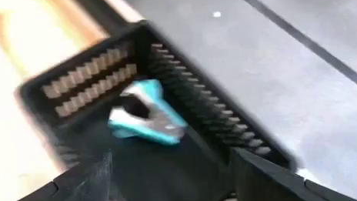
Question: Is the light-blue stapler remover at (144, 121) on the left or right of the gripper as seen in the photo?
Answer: left

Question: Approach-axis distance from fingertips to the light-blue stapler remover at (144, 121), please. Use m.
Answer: 0.083 m

